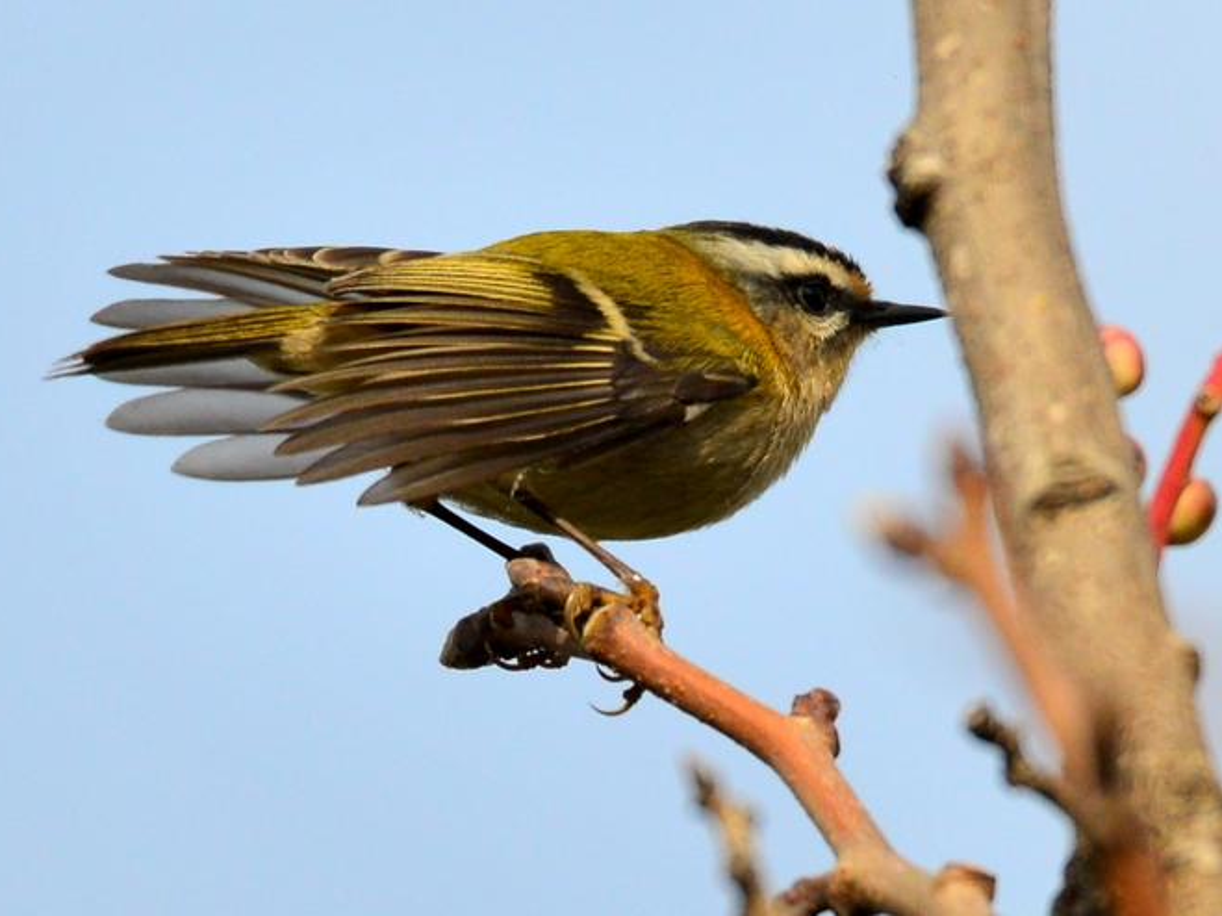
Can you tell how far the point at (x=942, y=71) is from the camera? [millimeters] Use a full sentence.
The point at (x=942, y=71) has a depth from the camera of 155mm.
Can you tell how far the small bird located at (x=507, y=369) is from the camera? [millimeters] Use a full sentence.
The small bird located at (x=507, y=369) has a depth from the camera of 264mm.
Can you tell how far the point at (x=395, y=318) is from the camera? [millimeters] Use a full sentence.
The point at (x=395, y=318) has a depth from the camera of 270mm.
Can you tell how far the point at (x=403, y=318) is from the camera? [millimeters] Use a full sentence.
The point at (x=403, y=318) has a depth from the camera of 269mm.
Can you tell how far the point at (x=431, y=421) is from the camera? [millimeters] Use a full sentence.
The point at (x=431, y=421) has a depth from the camera of 249mm.
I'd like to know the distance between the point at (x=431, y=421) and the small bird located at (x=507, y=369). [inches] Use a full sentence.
The actual distance between the point at (x=431, y=421) and the small bird located at (x=507, y=369) is close to 0.7in.
